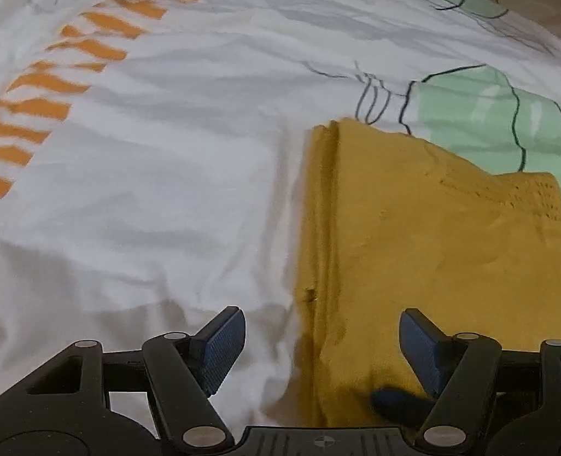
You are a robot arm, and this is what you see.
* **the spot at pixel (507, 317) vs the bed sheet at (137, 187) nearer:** spot at pixel (507, 317)
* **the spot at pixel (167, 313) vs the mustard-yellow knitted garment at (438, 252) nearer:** spot at pixel (167, 313)
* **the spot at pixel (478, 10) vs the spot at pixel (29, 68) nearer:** spot at pixel (29, 68)
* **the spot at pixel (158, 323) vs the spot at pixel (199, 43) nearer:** spot at pixel (158, 323)
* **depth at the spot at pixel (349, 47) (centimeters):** 39
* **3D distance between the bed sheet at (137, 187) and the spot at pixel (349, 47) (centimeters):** 27
